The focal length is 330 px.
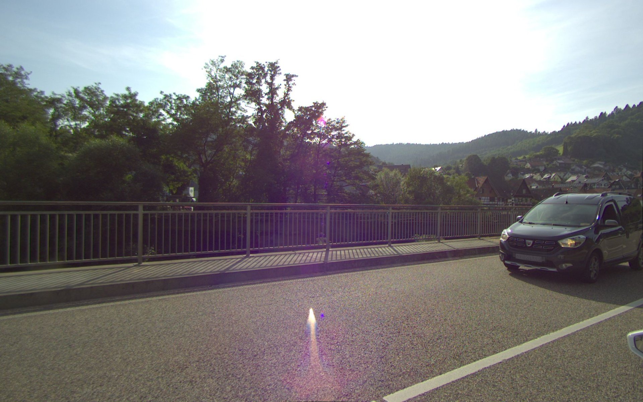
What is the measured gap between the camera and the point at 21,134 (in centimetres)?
2385

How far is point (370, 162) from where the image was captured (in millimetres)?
48093

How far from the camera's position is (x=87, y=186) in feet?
82.9

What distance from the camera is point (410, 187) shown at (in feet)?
210

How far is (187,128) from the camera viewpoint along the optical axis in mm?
28288

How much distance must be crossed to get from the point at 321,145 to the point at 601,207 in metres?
38.1

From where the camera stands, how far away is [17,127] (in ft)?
91.0

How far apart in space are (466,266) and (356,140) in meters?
38.9

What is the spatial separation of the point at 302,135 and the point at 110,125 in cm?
2083

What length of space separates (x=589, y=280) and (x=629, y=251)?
207 cm

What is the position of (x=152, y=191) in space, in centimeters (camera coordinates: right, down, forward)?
(-1427, -98, 2750)

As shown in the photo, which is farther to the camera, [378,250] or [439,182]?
[439,182]

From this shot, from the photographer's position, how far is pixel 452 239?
11339 mm

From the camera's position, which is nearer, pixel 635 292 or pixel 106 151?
pixel 635 292

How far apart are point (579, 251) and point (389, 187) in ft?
184

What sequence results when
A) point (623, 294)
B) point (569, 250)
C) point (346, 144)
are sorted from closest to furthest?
1. point (623, 294)
2. point (569, 250)
3. point (346, 144)

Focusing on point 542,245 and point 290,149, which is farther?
point 290,149

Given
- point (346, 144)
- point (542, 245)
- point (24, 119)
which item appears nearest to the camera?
point (542, 245)

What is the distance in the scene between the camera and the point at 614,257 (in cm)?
742

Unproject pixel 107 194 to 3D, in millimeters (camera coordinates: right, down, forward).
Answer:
(-15768, -651, 23995)

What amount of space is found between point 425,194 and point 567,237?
6040cm

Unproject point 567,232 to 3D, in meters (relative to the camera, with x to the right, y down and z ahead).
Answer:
(4.99, 0.57, 6.74)

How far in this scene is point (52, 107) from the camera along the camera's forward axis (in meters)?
42.0
